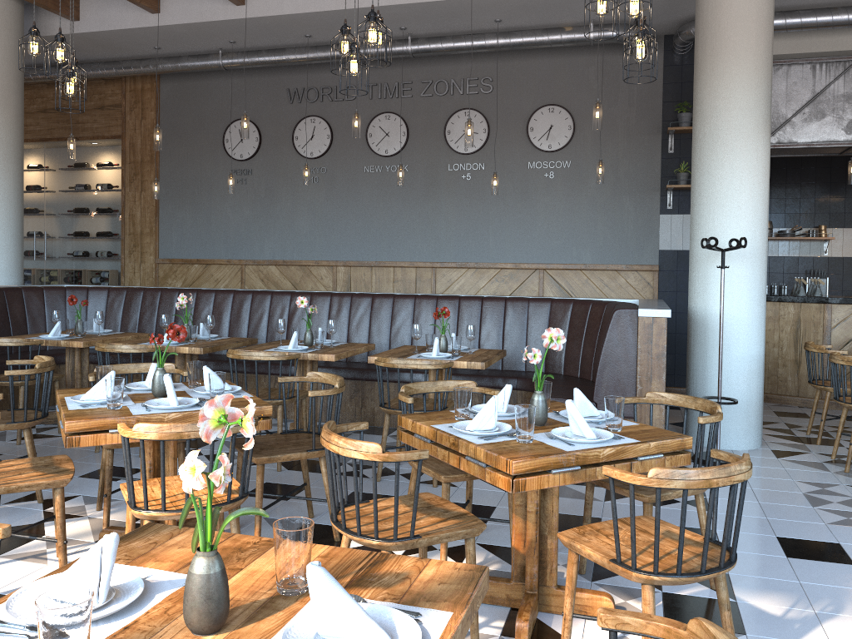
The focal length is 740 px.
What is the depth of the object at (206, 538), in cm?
128.2
